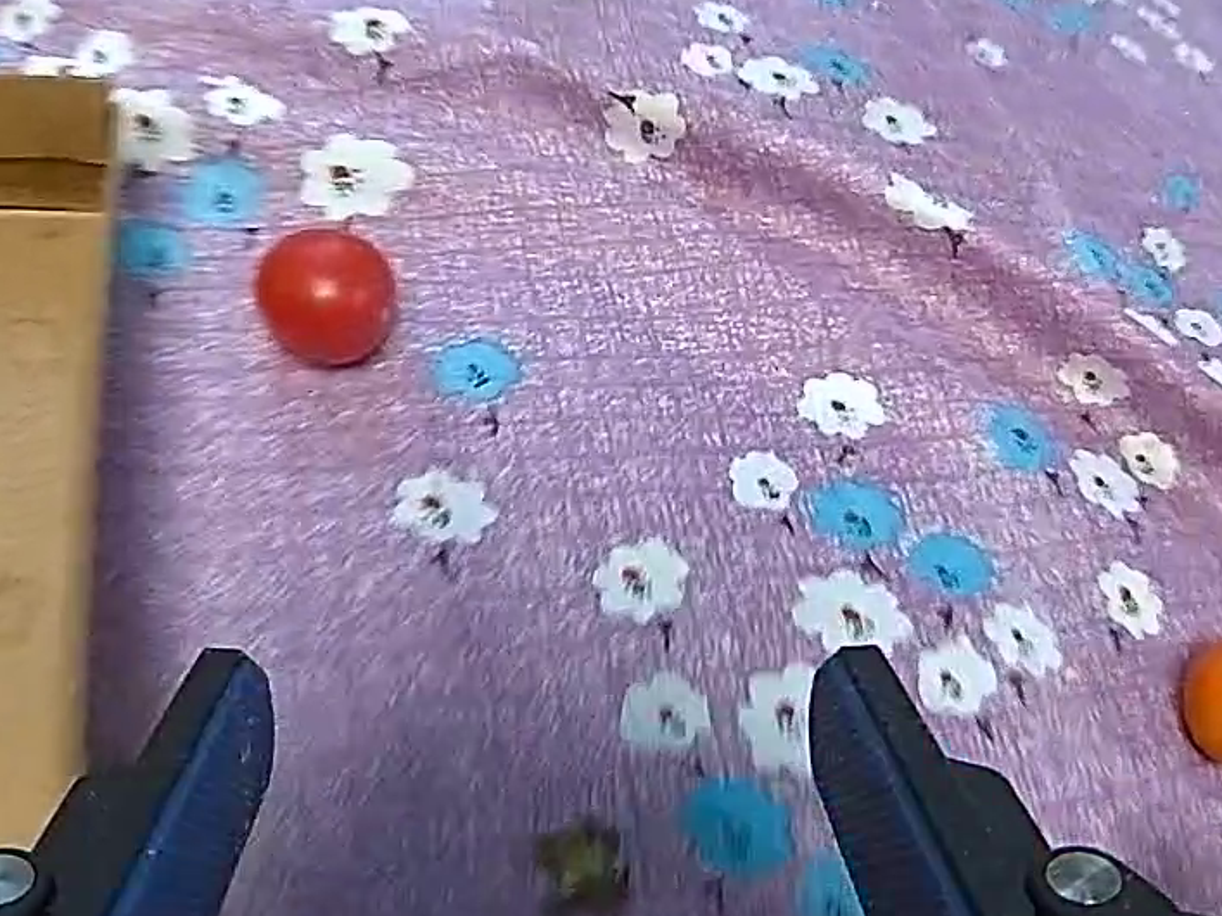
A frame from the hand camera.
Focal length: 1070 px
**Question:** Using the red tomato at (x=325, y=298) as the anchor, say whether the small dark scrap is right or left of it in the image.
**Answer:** Right

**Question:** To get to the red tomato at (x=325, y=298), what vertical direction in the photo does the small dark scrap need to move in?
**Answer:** Up

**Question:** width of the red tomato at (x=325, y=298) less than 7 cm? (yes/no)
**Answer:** Yes

